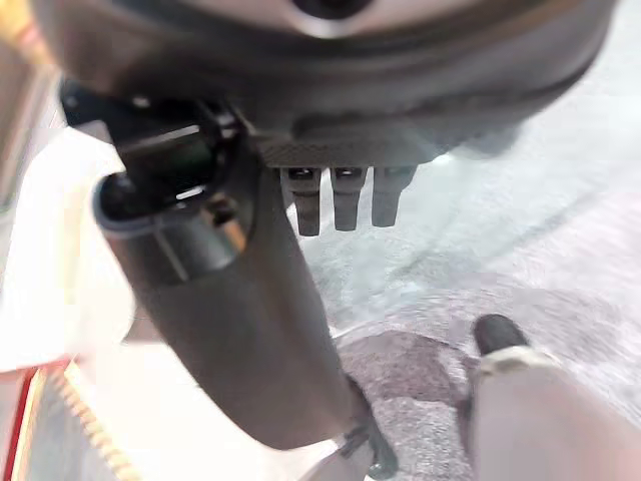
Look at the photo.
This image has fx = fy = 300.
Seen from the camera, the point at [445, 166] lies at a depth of 597 mm.
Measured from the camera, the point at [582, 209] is 499 mm away.
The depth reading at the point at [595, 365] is 473 mm.
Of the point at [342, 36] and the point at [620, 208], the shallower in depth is the point at [342, 36].
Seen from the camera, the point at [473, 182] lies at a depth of 571 mm.
